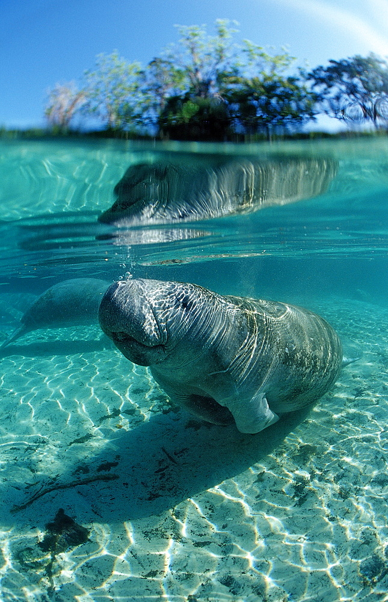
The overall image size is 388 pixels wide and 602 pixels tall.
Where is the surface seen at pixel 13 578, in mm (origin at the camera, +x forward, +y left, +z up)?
(3275, 1565, -2402)

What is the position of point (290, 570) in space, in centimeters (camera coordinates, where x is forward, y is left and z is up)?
(331, -84, -236)

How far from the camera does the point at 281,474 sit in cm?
450

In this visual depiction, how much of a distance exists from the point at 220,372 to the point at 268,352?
2.22ft

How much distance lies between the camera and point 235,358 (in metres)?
3.93

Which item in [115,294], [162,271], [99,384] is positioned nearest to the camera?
[115,294]

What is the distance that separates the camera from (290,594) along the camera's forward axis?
311 cm

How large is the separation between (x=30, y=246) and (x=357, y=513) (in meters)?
13.9

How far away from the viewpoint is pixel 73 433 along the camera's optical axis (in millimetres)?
5805

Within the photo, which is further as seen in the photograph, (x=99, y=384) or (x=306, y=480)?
(x=99, y=384)

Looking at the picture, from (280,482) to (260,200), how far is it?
23.5ft

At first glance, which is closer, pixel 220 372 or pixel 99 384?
pixel 220 372

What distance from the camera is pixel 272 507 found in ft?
13.2

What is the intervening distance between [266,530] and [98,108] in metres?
5.62

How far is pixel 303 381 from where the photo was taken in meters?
4.59

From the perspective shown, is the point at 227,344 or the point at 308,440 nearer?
the point at 227,344

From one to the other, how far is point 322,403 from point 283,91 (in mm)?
4774

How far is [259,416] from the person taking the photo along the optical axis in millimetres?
4141

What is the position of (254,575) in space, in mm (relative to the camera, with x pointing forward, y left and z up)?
(3281, -523, -2380)

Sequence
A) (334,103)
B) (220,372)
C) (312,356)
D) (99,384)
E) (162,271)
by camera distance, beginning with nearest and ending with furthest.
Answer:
(220,372) → (312,356) → (334,103) → (99,384) → (162,271)

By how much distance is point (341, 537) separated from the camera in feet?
11.9

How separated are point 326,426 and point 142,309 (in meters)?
3.69

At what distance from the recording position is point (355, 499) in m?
4.07
